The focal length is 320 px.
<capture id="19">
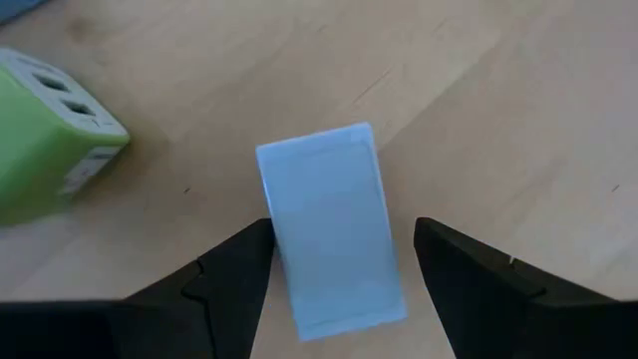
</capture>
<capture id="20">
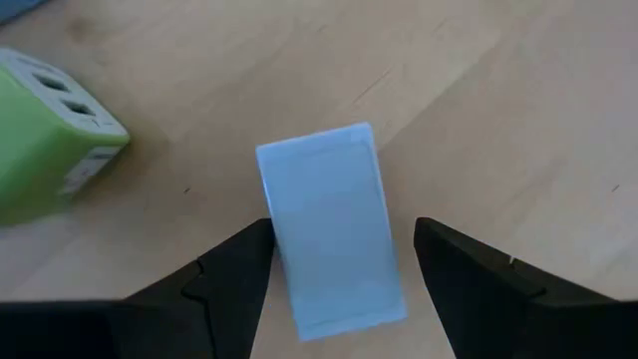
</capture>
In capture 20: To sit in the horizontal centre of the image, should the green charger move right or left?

Right

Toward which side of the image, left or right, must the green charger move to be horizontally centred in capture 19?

Right

